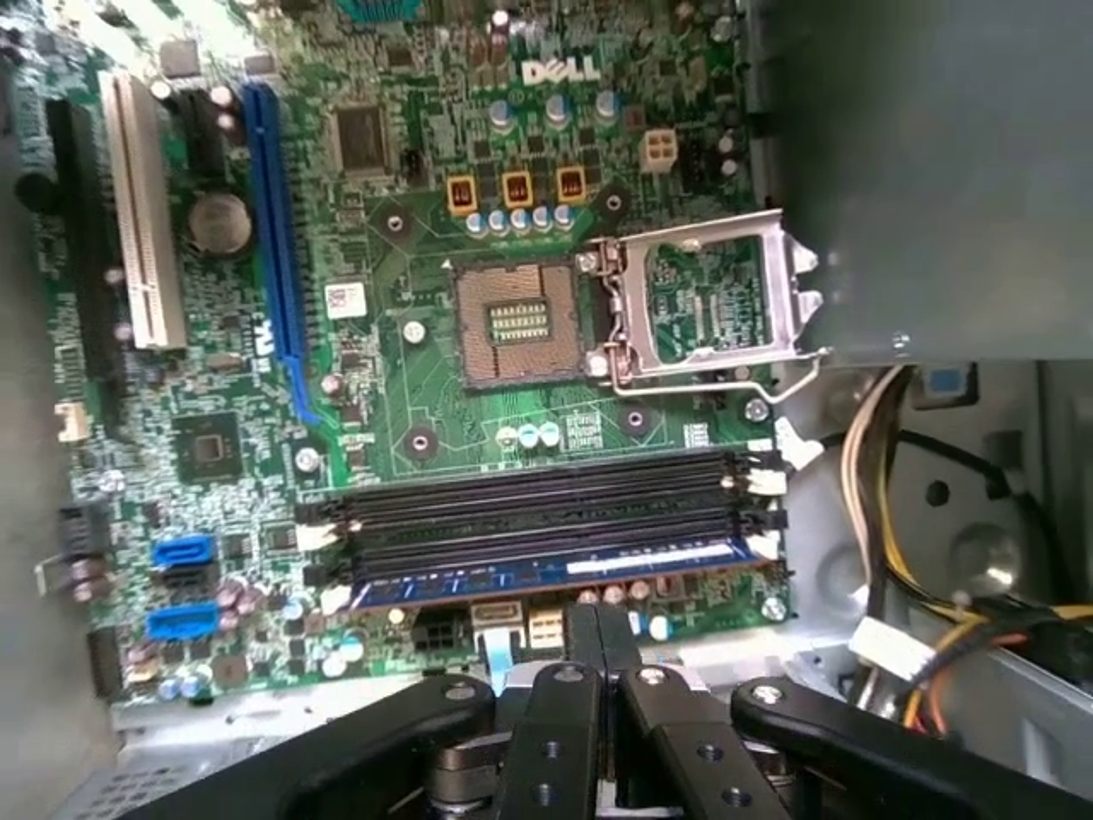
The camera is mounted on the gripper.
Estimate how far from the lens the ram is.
0.225 m

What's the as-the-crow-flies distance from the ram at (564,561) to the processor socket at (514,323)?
0.082 m

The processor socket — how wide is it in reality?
0.039 m

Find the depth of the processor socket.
0.230 m

